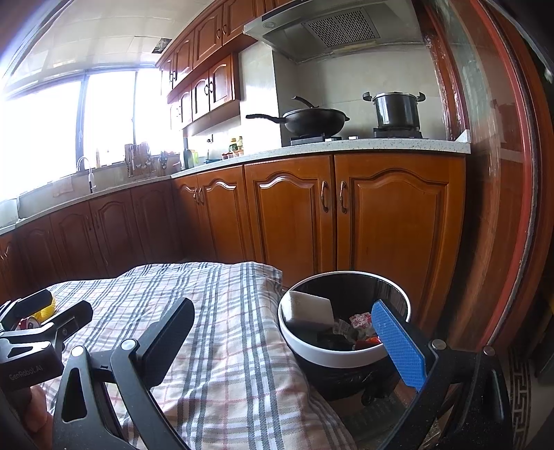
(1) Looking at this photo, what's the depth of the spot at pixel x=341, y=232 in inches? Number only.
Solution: 29.8
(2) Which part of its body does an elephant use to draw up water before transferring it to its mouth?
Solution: An elephant uses its trunk to draw up water.
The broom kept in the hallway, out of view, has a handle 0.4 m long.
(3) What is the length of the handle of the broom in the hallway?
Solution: The handle of the broom is 0.4 m long.
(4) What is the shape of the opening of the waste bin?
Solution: Round
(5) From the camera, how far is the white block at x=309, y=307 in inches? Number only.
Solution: 11.8
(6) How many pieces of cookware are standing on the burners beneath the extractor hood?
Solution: There are two pieces of cookware on the burners.
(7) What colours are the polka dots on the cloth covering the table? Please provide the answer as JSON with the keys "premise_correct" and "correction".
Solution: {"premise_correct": false, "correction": "The cloth does not have polka dots; it has a checked pattern of dark lines on a pale background."}
